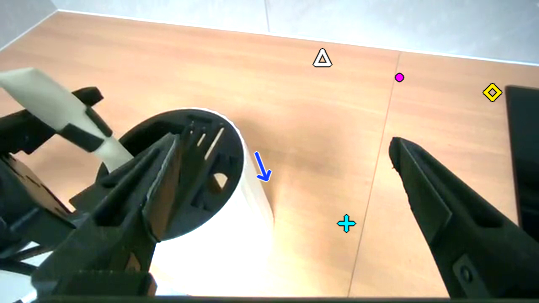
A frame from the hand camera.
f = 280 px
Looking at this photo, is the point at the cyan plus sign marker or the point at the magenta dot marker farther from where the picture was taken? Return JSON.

{"result": "point at the magenta dot marker"}

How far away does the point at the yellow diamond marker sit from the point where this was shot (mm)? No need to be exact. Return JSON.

{"result_mm": 529}

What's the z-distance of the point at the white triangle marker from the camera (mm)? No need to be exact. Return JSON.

{"result_mm": 644}

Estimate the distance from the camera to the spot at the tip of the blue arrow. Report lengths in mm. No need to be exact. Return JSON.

{"result_mm": 487}

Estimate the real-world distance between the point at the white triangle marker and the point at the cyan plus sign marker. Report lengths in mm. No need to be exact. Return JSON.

{"result_mm": 396}

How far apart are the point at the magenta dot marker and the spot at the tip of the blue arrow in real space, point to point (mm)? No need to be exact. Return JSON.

{"result_mm": 362}

